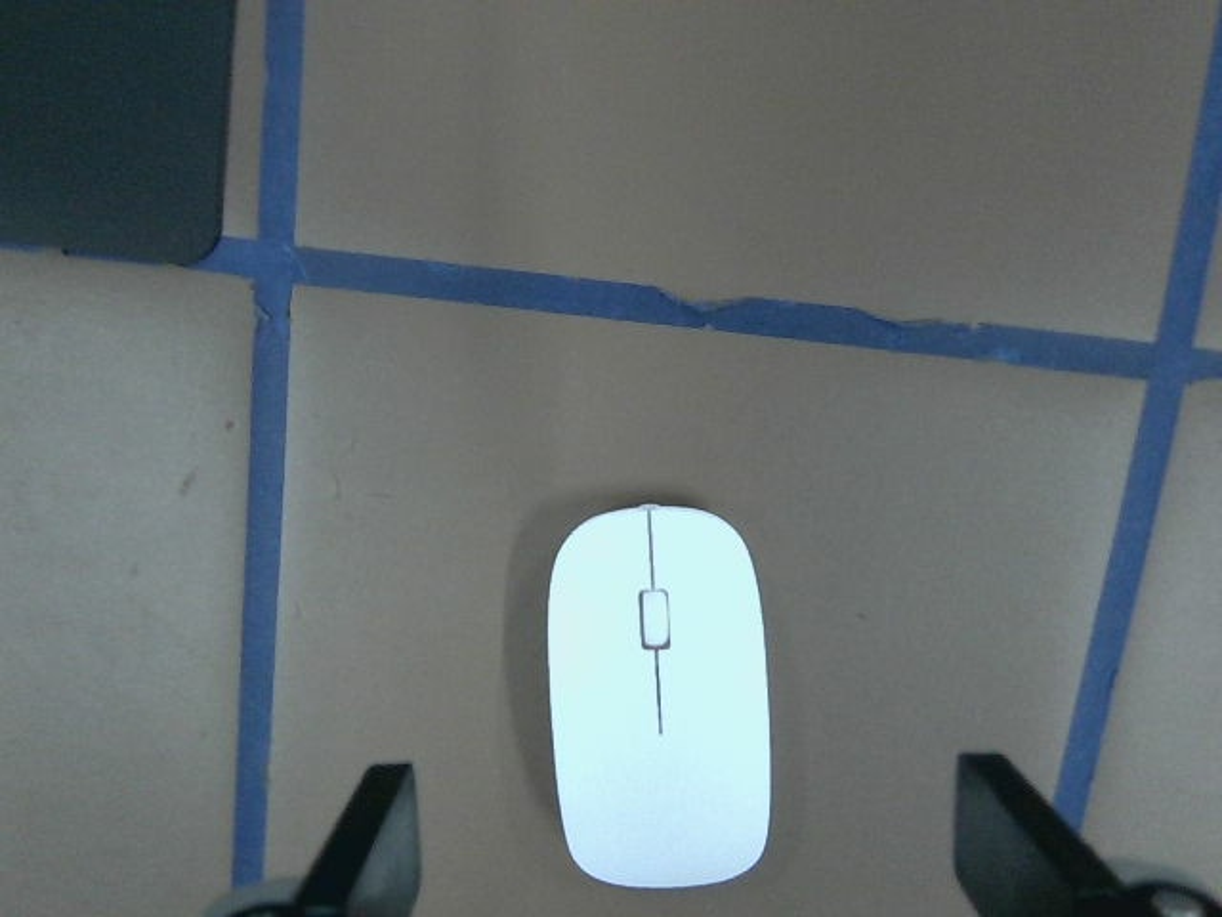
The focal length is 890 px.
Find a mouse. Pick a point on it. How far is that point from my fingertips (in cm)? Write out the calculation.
Where the fingertips would meet: at (680, 778), depth: about 16.0 cm
Mouse: at (655, 619), depth: about 23.3 cm
Forward = object depth - fingertip depth = 23.3 - 16.0 = 7.3 cm
Right of the fingertips: about -0.1 cm
Down from the fingertips: about -1.5 cm
Straight-line distance = sqrt(forward^2 + right^2 + down^2) = sqrt(7.3^2 + (-0.1)^2 + (-1.5)^2) = 7.5 cm
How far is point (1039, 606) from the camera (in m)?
0.250
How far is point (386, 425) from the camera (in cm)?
24.6
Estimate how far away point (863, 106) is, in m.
0.226
